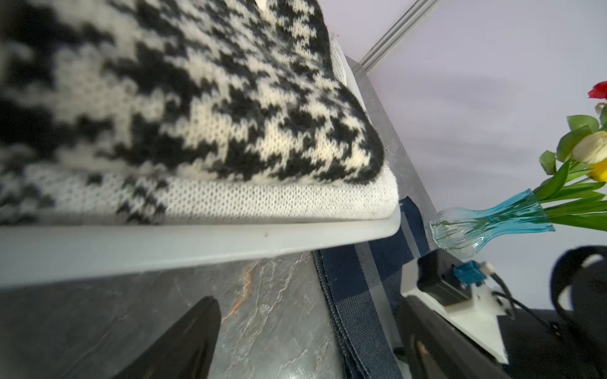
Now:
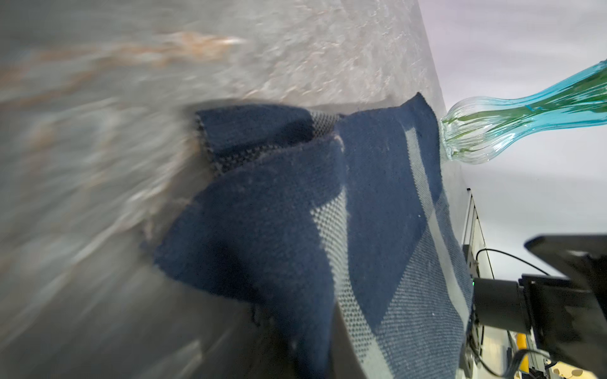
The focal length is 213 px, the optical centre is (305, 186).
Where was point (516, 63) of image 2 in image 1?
[482, 181]
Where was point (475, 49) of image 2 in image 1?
[449, 172]
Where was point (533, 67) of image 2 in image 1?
[495, 183]
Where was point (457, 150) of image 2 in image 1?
[446, 248]
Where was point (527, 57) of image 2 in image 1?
[488, 178]
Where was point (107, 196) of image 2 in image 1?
[273, 290]
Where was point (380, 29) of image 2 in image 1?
hidden
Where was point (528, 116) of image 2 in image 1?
[489, 226]
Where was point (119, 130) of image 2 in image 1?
[275, 268]
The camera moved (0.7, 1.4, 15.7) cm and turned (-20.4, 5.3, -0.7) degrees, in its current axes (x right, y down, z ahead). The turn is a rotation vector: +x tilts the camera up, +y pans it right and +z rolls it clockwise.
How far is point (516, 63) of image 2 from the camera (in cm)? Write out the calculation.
Same point in image 1: (482, 181)
Lens distortion: small, but non-square pixels can throw off triangulation
Depth by eye ≈ 42.8 cm
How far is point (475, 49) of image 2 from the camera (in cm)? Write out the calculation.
Same point in image 1: (449, 172)
Lens distortion: small, but non-square pixels can throw off triangulation
Depth by eye ≈ 44.6 cm
